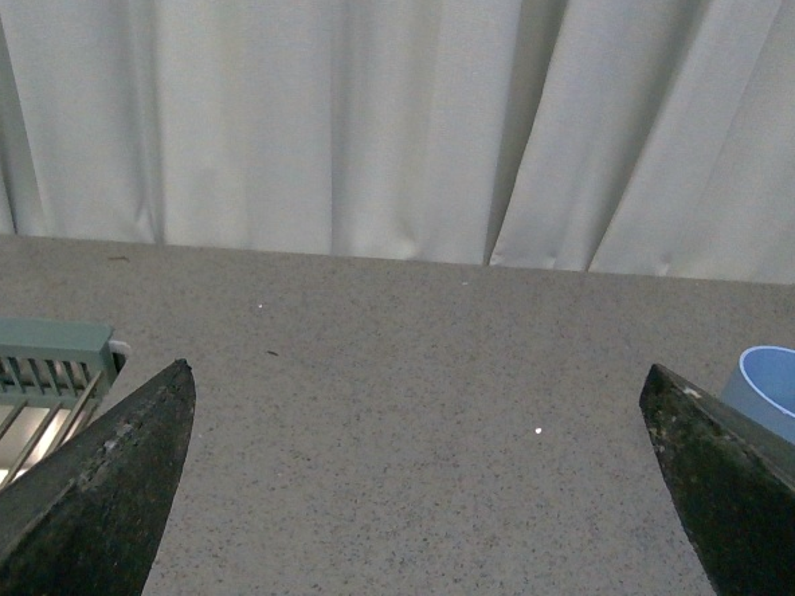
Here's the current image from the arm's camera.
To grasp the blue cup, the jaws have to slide right.
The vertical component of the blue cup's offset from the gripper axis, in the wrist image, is 7.1 inches down.
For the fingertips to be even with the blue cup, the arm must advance 7.4 inches.
